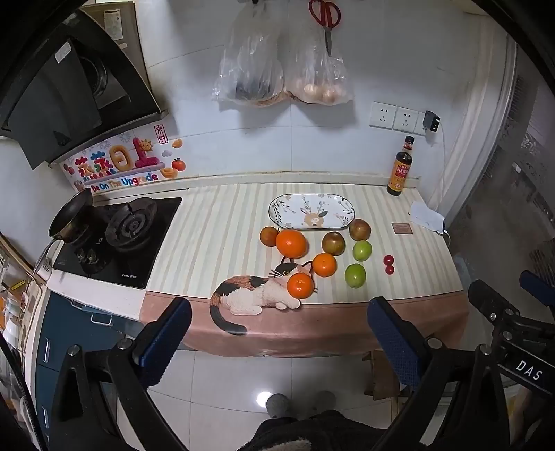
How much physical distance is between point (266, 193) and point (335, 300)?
1.463 feet

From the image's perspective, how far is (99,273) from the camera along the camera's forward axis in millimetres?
555

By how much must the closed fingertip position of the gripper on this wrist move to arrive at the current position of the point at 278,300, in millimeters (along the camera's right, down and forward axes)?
(0, 125, 374)

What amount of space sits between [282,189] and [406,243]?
471mm

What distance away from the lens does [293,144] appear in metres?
0.68

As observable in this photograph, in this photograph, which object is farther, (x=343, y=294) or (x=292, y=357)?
(x=292, y=357)

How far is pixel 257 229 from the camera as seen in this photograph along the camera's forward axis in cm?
65.3

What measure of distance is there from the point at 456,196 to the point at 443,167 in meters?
0.13

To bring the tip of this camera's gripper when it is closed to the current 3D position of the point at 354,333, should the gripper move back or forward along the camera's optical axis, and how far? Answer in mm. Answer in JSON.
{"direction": "forward", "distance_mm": 310}

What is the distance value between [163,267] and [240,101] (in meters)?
0.54

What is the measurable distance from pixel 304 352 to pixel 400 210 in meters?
0.58

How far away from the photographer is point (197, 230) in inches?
26.03

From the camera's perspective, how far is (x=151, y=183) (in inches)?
31.45

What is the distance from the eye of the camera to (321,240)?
61.4cm

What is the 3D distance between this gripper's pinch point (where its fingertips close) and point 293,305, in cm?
39.0

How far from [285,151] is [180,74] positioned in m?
0.45

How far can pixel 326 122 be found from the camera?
1.971ft

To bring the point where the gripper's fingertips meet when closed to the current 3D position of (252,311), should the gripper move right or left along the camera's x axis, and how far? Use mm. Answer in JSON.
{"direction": "left", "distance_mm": 63}

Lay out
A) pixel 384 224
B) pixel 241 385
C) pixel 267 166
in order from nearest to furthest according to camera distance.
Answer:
pixel 384 224 < pixel 267 166 < pixel 241 385

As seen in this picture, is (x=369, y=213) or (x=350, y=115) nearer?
(x=350, y=115)

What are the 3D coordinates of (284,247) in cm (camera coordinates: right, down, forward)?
(1.6, 3.2, 54.9)

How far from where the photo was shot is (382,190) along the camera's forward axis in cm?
75.2

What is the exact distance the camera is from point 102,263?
22.89 inches

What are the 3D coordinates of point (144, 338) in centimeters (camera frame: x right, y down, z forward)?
(-5.7, 4.4, 7.0)

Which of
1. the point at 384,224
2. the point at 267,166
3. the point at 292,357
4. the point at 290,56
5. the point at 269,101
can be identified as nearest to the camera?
the point at 290,56

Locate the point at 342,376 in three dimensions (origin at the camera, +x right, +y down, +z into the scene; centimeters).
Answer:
(35.4, 78.6, 96.2)

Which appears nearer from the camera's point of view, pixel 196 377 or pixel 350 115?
pixel 350 115
